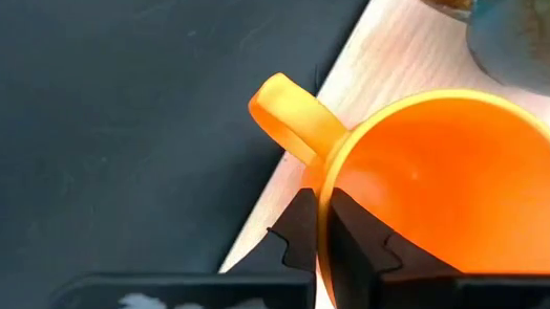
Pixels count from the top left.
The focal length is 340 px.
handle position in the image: (287,114)
